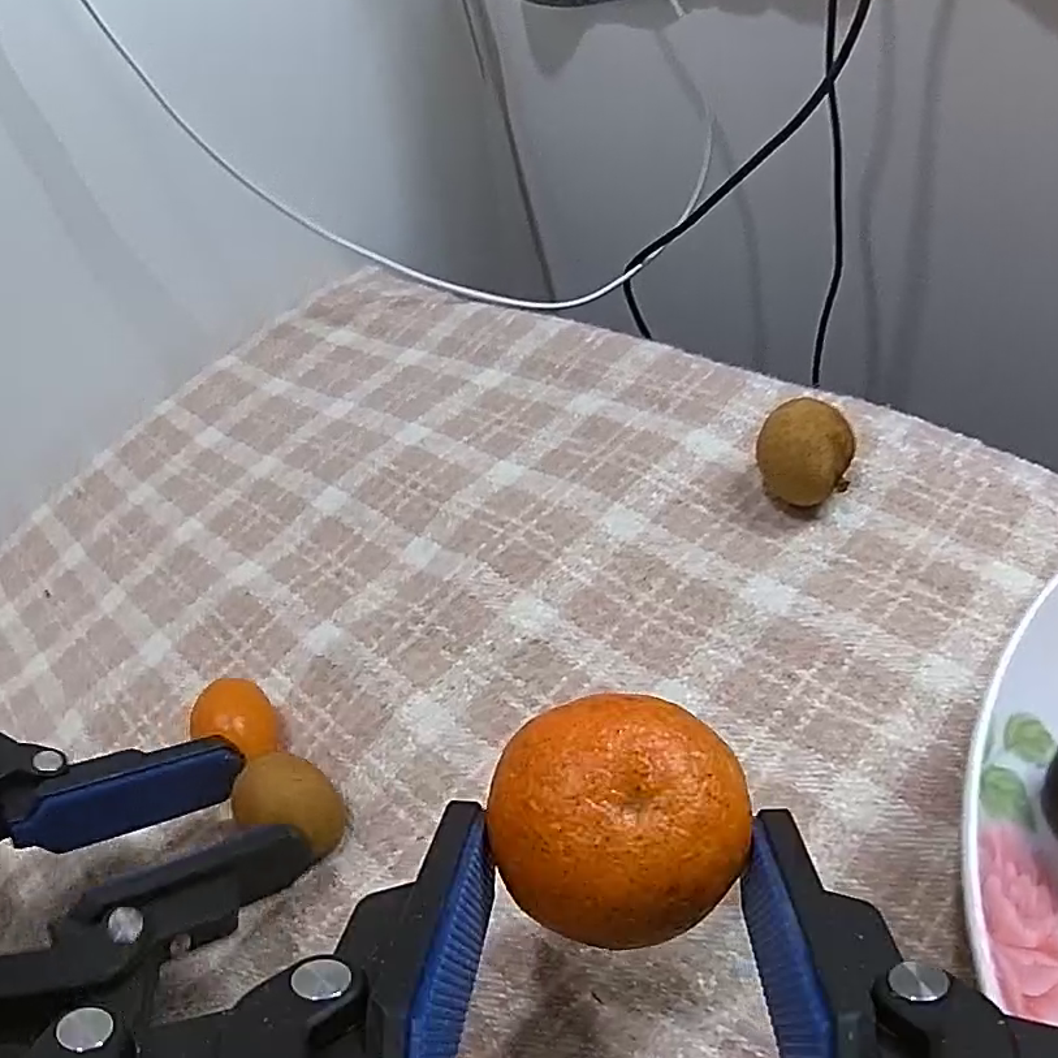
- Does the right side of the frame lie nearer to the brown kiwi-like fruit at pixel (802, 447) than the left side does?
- yes
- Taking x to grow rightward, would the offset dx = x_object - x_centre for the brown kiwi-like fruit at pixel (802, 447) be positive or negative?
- positive
